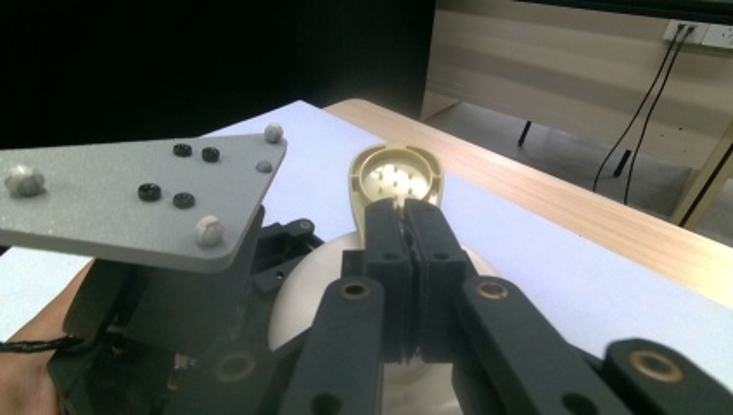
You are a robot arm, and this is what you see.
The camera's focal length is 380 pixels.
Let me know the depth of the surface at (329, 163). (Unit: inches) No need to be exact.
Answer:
Its depth is about 16 in.
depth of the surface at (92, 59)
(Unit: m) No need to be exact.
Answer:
I'd estimate 0.58 m.
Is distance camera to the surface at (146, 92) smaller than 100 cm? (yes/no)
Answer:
yes
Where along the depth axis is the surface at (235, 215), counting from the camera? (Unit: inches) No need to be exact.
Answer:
About 3 in from the camera.
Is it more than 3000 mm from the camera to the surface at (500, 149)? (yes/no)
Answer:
no
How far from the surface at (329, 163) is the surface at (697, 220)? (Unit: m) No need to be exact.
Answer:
roughly 1.42 m
